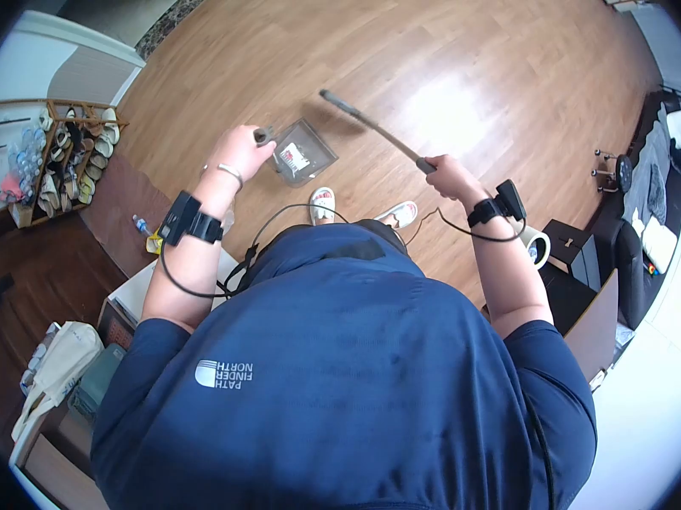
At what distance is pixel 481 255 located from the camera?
1.291ft

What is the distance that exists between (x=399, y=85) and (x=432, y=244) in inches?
36.62

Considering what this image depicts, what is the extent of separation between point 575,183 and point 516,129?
821mm

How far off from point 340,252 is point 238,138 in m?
0.23

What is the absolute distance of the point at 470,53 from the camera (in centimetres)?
108.3

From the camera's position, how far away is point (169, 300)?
280 millimetres

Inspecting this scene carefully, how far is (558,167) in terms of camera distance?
1341 mm

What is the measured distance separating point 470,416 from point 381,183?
1287mm

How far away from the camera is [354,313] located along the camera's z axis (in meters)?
0.20

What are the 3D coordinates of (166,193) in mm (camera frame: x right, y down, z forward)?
(-1016, -353, 1251)

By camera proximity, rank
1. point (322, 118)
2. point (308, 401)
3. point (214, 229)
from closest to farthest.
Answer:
point (308, 401) < point (214, 229) < point (322, 118)

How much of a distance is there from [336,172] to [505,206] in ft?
3.35

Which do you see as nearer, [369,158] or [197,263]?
[197,263]

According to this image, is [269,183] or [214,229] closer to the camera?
[214,229]

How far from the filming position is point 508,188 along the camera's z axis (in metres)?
0.36

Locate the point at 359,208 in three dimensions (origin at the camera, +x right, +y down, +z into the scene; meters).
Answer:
(0.100, -0.248, 1.370)

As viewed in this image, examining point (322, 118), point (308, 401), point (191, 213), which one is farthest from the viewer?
point (322, 118)

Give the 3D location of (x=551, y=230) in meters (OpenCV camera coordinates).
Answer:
(1.502, -0.167, 1.411)

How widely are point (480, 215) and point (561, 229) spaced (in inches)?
68.04

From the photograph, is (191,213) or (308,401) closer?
(308,401)

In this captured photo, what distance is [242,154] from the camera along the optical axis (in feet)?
1.13

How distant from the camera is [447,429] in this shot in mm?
141

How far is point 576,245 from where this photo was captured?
118.7 cm
